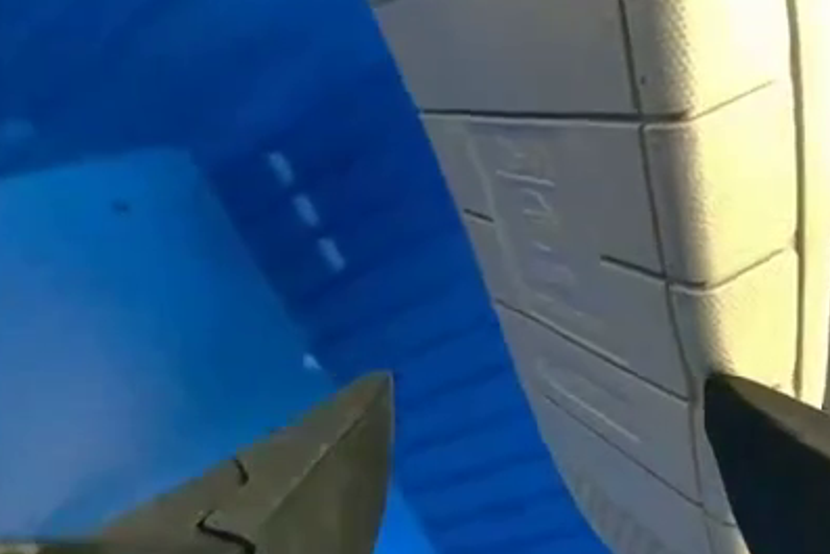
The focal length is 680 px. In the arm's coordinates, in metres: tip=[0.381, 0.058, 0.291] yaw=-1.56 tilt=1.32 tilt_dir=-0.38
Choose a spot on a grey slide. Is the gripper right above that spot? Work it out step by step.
Grey slide: pixel (663, 57)
Going straight down, the gripper lands: left of the picture
Offset right in the picture ≈ -0.034 m, ignoring height (the point only appears right of the landing spot because of the viewpoint)
Offset up in the picture ≈ 0.023 m
Picture right, in the arm's axes = (cos(yaw), sin(yaw)) = (cos(-1.56), sin(-1.56)) = (0.011, -1.000)
Picture up, in the arm's axes = (-sin(yaw), cos(yaw)) = (1.000, 0.011)
Move = offset right × picture right + offset up × picture up = -0.034 × (0.011, -1.000) + 0.023 × (1.000, 0.011) = (0.023, 0.034) m
New position = tip + move = (0.381, 0.058) + (0.023, 0.034) = (0.404, 0.092) m
Distance to move = √(0.023² + 0.034²) = 0.041 m
Lined up (within 0.02 m)? 0.041 ≥ 0.02, so no
